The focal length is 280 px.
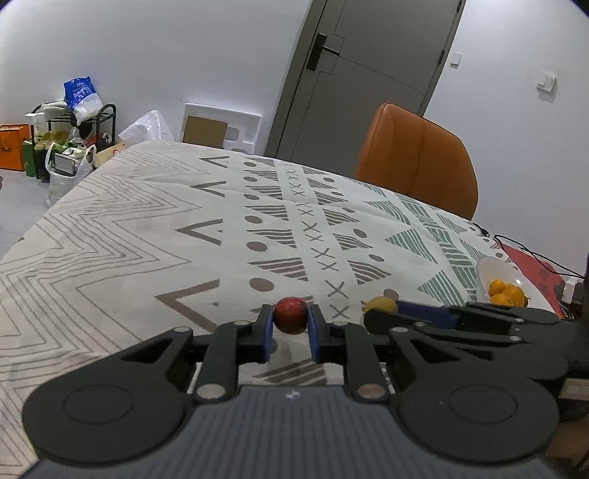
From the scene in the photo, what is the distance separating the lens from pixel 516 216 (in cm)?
82.5

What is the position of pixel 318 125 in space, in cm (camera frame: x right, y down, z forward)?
(15.8, -71.8, 151.8)

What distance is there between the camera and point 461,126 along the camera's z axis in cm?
115.7

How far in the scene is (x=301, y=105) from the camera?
1.439 meters

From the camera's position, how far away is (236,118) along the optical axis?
143.5 cm

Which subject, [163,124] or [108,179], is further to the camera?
[163,124]

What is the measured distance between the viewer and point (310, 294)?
212 millimetres

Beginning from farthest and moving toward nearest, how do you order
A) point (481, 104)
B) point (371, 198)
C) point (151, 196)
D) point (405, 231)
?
point (481, 104) → point (371, 198) → point (405, 231) → point (151, 196)

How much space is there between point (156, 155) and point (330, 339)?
35.2 centimetres

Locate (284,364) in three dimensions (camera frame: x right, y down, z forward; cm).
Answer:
(-0.5, 7.6, 16.6)

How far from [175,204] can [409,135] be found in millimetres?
665

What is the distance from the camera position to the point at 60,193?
1.093 m

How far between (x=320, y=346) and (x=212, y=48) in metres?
1.624

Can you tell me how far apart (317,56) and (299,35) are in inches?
6.37

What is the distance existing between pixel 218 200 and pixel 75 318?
19.3 cm

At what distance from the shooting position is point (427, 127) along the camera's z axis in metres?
0.714

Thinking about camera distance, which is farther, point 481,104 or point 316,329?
point 481,104

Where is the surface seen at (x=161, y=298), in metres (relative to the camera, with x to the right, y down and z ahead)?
(-0.088, 0.035, 0.169)

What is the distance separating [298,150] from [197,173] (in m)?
1.386

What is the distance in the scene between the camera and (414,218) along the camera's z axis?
40.1 cm

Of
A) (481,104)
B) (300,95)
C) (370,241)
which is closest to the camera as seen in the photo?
(370,241)

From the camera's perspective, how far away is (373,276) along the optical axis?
10.03 inches

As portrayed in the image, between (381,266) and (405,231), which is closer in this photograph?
(381,266)
